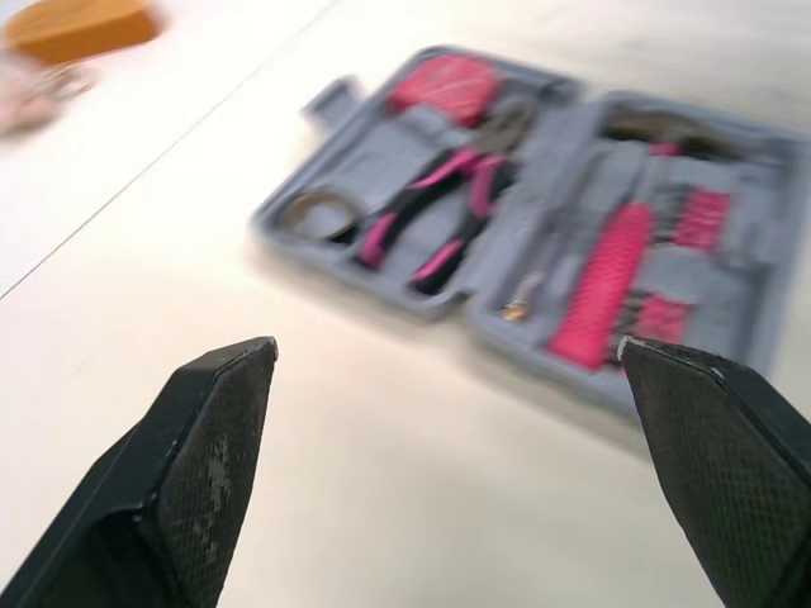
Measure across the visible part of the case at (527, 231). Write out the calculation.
True span ≈ 24.5 cm
Opposite edges: (291, 173), (784, 296)
Span in pixels = √((784 − 291)² + (296 − 173)²) = 508 px
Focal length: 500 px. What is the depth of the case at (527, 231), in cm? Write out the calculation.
Depth = focal length × true span / span in pixels = 500 × 24.5 / 508 = 24.1 cm
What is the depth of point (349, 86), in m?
0.303
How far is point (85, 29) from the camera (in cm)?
40.4
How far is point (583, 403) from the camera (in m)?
0.212
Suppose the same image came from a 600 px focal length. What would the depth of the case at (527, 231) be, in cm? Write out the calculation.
Depth = focal length × true span / span in pixels = 600 × 24.5 / 508 = 28.9 cm
